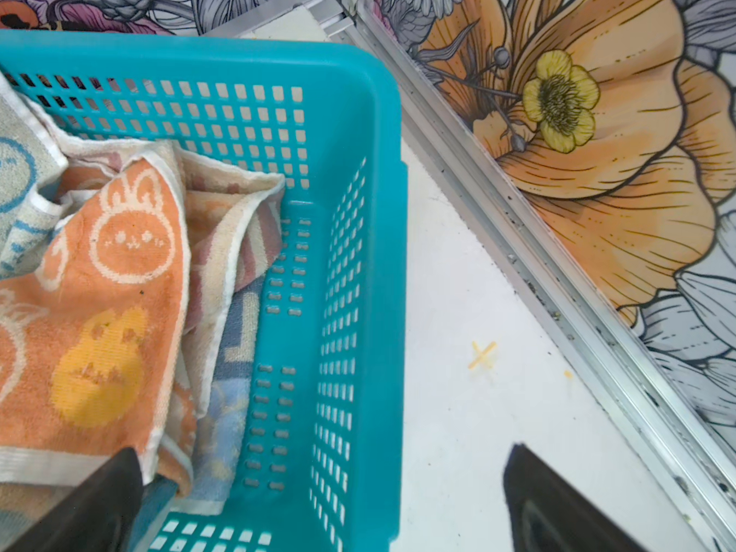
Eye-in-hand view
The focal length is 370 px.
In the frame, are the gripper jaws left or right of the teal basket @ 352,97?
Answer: left
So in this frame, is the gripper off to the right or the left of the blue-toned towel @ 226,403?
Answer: right
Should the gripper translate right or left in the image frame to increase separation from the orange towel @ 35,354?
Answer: right
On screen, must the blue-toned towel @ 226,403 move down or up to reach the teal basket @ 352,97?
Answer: up
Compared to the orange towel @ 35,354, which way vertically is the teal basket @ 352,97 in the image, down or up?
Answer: up
